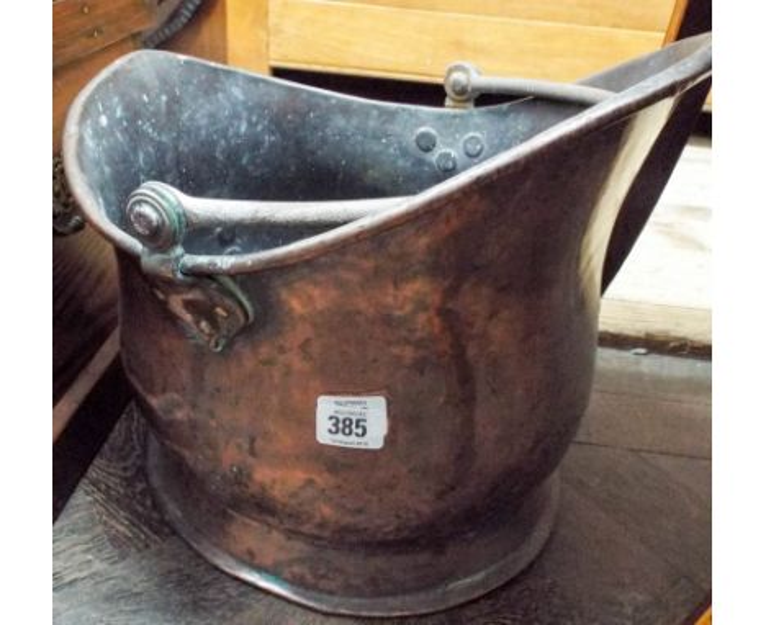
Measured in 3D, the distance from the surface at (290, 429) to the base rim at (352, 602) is 12.6 cm.
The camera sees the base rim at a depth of 84.8 cm.
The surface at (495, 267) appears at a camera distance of 74.1 cm.
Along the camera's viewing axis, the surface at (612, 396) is 110.5 cm out.
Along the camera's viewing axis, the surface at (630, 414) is 108.0 cm out.
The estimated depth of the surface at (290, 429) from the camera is 78.5 cm.
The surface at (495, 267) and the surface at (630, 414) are 37.4 cm apart.
